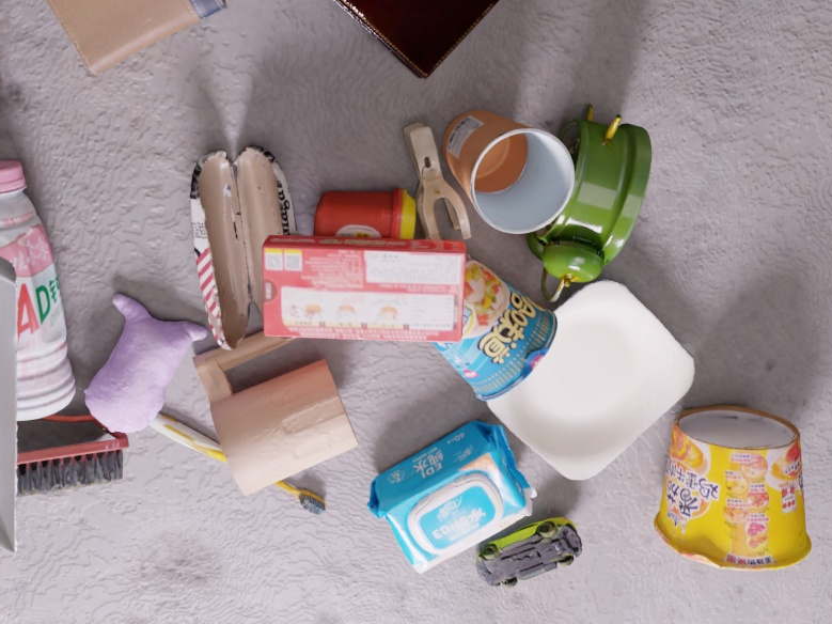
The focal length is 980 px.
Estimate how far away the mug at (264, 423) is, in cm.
82.7
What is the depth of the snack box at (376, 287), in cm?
74.4
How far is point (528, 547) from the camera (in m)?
0.928
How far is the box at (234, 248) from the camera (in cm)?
77.6
